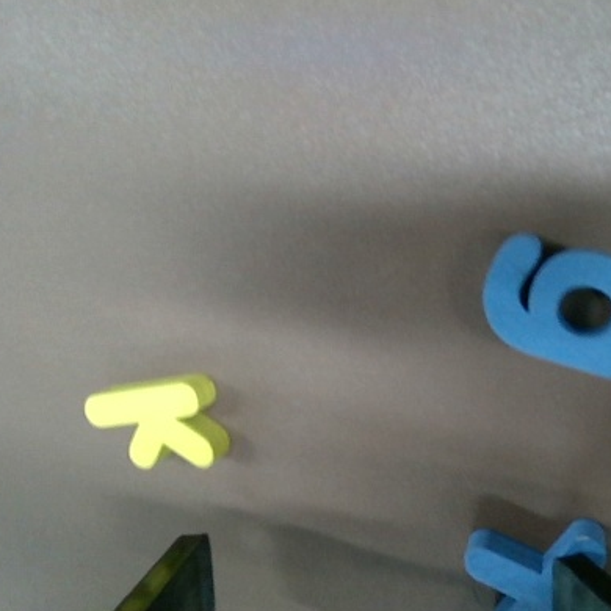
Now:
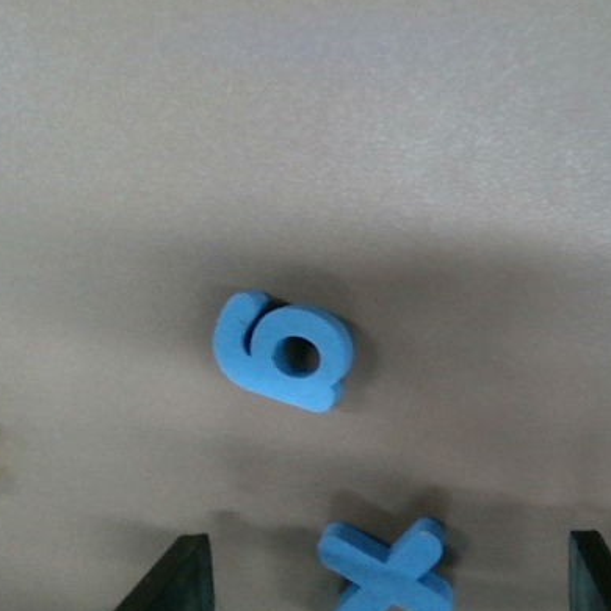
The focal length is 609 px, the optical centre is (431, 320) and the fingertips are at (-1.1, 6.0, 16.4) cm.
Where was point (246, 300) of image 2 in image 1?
[525, 244]
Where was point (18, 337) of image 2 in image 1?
[256, 296]
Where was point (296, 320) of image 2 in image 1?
[587, 267]
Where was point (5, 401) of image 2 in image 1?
[242, 364]
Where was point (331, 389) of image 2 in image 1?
out of view
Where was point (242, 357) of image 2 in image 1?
[517, 313]
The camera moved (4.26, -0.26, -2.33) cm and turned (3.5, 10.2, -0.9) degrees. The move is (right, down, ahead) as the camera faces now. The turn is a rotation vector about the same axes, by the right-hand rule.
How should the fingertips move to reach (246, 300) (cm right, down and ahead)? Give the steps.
In image 1: (525, 244)
Lens distortion: small
Corrected for the turn = (525, 244) rotated by (-3.5, -10.2, 0.9) degrees = (416, 283)
Disparity in x = 416 - 246 = 170 px
Pixels from centre = 416 - 431 = -15 px
Depth = (focal length * move right - pixels from centre * move ahead) / disparity = (609 * 4.26 - (-15) * (-2.33)) / 170 = (2594.34 - 34.95) / 170 = 2559.39 / 170 = 15.1 cm
Right of the camera = (x - centre x) * depth / focal length = (246 - 431) * 15.1 / 609 = -4.6 cm
Down from the camera = (y - centre y) * depth / focal length = (300 - 320) * 15.1 / 609 = -0.5 cm
From the fingertips = (right, down, depth) - fingertips = (-4.6, -0.5, 15.1) - (-1.1, 6.0, 16.4) = (-3.5, -6.5, -1.3) cm
Would closing now pinch that exact spot? no
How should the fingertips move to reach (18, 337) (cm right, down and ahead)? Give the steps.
In image 1: (256, 296)
Lens distortion: small
Corrected for the turn = (256, 296) rotated by (-3.5, -10.2, 0.9) degrees = (131, 329)
Disparity in x = 131 - 18 = 113 px
Pixels from centre = 131 - 431 = -300 px
Depth = (focal length * move right - pixels from centre * move ahead) / disparity = (609 * 4.26 - (-300) * (-2.33)) / 113 = (2594.34 - 699) / 113 = 1895.34 / 113 = 16.8 cm
Right of the camera: about -11.6 cm
Down from the camera: about 0.5 cm
From the fingertips = (right, down, depth) - fingertips = (-11.6, 0.5, 16.8) - (-1.1, 6.0, 16.4) = (-10.5, -5.5, 0.4) cm
Would closing now pinch that exact spot? no
